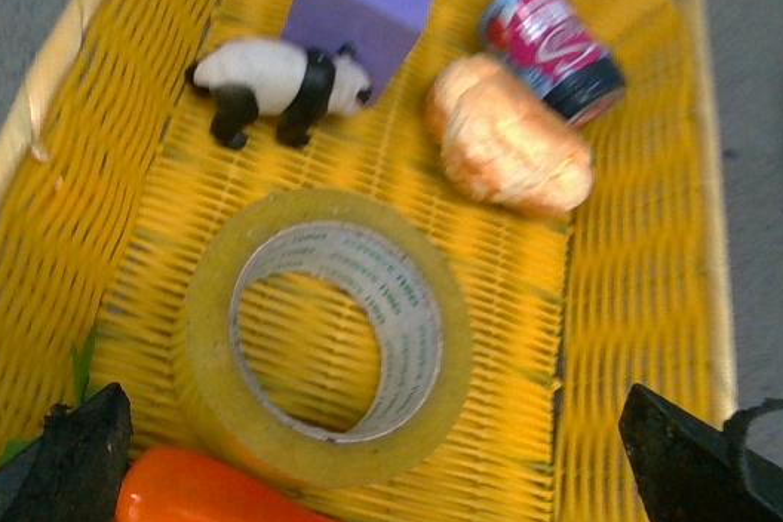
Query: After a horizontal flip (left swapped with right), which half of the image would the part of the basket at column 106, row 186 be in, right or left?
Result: right
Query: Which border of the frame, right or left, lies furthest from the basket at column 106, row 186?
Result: right
